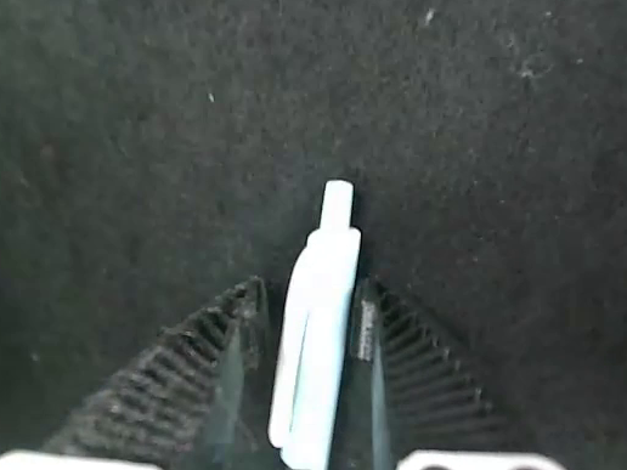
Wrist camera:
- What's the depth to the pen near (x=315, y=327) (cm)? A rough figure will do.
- Its depth is about 12 centimetres.
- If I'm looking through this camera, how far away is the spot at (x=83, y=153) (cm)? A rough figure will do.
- Somewhere near 12 centimetres.
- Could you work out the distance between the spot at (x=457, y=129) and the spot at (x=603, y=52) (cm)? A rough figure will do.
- That's roughly 3 centimetres.
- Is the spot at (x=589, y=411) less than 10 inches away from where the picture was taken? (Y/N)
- Y
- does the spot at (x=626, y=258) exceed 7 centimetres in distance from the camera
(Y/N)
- Y
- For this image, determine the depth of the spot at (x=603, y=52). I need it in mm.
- Looks like 112 millimetres.
